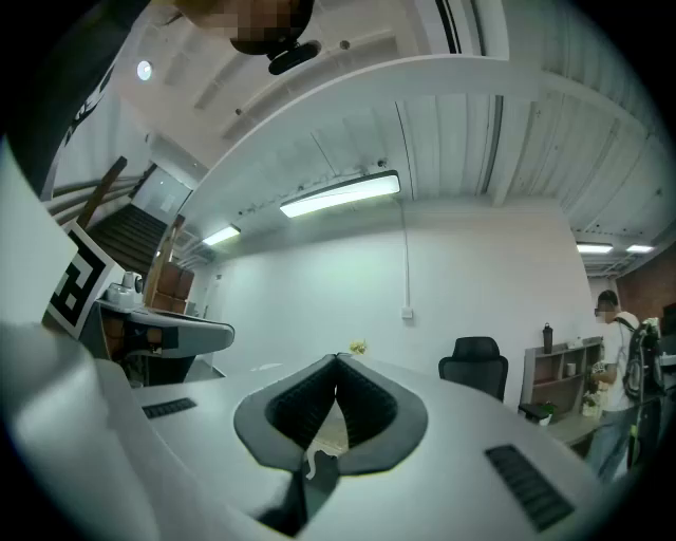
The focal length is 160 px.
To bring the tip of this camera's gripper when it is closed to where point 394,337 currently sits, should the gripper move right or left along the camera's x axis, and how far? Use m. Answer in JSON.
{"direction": "right", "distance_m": 0.469}

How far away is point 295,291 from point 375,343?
3.648ft

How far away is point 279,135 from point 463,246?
1902 mm

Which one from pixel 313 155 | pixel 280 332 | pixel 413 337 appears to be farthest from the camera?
pixel 280 332

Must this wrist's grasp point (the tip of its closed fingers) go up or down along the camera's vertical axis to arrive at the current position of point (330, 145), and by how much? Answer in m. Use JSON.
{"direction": "up", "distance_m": 1.195}

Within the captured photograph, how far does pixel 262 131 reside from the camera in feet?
3.374

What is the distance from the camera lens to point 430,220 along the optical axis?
1.438m

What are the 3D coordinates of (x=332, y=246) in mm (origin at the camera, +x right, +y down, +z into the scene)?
(-72, -303, 1880)

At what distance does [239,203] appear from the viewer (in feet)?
6.554

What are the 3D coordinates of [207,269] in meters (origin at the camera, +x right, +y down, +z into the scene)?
(-3.643, -0.053, 3.675)

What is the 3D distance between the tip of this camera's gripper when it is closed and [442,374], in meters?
1.234

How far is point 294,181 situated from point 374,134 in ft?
3.226

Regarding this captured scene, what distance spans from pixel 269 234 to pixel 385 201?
2029mm

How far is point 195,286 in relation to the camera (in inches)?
149.36

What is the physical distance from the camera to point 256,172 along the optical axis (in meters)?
1.513

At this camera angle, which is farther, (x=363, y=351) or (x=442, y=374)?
(x=363, y=351)

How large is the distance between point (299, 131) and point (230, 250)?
127.27 inches

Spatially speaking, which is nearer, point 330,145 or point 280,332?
point 330,145

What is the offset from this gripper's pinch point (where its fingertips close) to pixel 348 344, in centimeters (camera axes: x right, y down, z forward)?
(9.6, 60.6, 124.0)

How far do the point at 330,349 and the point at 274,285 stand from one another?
3.914ft

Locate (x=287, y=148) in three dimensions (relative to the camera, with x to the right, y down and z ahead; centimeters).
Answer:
(-47.9, -117.7, 124.3)

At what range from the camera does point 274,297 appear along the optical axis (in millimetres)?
2007

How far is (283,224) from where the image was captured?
7.899 ft

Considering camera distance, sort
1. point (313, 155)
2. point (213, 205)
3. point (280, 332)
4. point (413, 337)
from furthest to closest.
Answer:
1. point (213, 205)
2. point (280, 332)
3. point (313, 155)
4. point (413, 337)

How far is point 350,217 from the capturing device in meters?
1.941

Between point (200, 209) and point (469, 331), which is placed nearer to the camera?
point (469, 331)

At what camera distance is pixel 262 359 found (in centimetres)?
171.0
